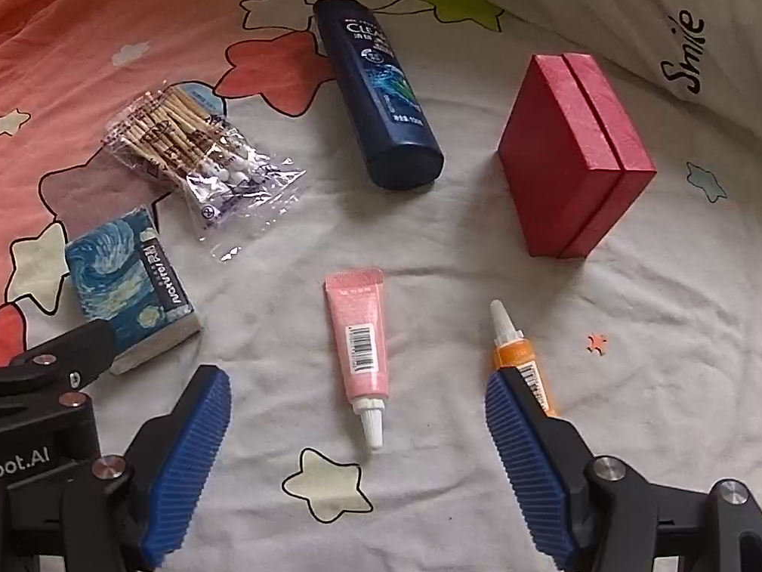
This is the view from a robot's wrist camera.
(1) In terms of distance to the camera, which is greater: the pink tube at (353, 293) or the cardboard box at (571, 149)?
Solution: the pink tube
(2) 0.3 in: is the pink tube at (353, 293) wider than that? Answer yes or no.
Solution: yes
